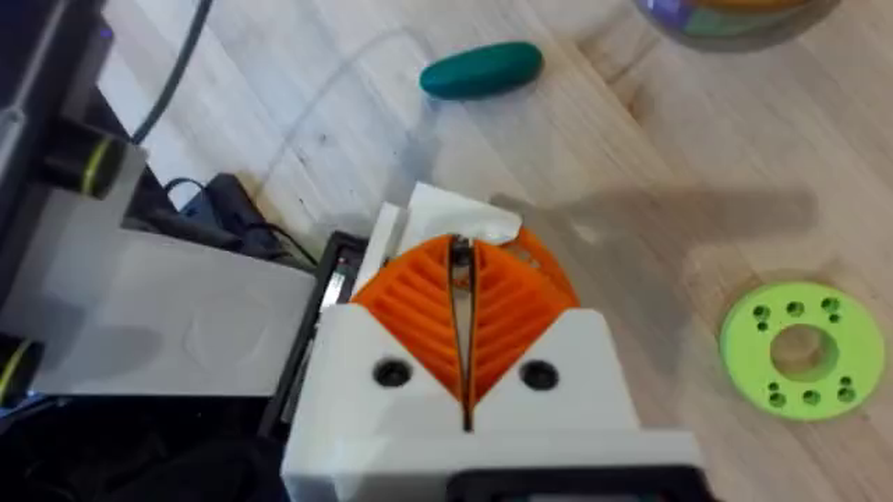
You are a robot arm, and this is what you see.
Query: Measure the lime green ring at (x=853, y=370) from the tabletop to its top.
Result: 0.020 m
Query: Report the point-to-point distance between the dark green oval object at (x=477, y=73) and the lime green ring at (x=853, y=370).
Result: 0.304 m
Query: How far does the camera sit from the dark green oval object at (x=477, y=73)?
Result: 0.359 m
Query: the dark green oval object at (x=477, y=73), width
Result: 0.034 m
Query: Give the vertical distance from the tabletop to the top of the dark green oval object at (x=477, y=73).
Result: 0.028 m
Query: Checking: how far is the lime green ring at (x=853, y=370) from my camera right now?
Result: 0.311 m
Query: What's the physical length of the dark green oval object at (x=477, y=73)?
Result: 0.087 m
